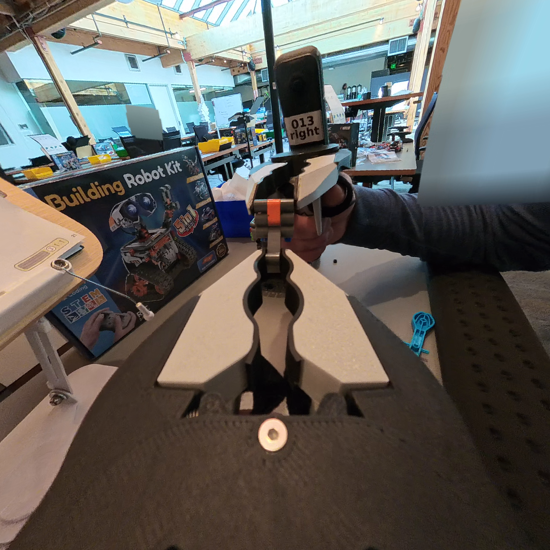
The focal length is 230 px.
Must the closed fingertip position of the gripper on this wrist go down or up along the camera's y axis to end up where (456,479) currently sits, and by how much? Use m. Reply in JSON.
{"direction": "down", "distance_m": 0.056}

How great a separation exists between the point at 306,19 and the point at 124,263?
7275 millimetres

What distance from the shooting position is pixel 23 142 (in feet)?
16.293

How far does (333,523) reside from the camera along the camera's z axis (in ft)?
0.126

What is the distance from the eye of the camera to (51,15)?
3.988 m

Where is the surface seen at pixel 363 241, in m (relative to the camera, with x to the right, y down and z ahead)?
(0.126, -0.048, 0.330)

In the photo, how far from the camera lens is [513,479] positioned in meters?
0.169

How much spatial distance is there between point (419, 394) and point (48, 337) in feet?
0.961

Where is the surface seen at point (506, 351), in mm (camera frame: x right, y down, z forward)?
(252, 83, 251)

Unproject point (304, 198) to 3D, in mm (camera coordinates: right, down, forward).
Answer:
(19, -49, 148)

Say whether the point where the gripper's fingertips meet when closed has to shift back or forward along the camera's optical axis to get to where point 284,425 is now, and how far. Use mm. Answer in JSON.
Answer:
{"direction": "back", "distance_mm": 101}

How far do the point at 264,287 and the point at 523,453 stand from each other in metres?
0.340

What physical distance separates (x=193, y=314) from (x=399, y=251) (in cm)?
34.6

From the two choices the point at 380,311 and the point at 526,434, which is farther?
the point at 380,311

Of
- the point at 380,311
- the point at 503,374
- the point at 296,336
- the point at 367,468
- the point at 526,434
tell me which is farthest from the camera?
the point at 380,311

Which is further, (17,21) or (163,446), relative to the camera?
(17,21)

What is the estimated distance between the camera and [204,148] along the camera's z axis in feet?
8.555

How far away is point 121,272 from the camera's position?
1.120ft

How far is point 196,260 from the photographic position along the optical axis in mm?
463

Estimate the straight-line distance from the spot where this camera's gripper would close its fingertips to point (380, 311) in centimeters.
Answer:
25.9

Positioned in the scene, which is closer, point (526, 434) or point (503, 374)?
point (526, 434)

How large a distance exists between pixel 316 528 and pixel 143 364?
0.186ft

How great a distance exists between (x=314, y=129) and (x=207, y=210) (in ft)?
0.933

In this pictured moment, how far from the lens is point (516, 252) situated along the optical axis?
1.032ft

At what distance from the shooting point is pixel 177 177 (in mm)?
398

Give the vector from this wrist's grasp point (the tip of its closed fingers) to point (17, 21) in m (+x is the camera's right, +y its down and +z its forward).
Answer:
(-4.591, -4.504, 3.964)

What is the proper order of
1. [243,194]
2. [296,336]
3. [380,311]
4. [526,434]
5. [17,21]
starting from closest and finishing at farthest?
1. [296,336]
2. [526,434]
3. [380,311]
4. [243,194]
5. [17,21]
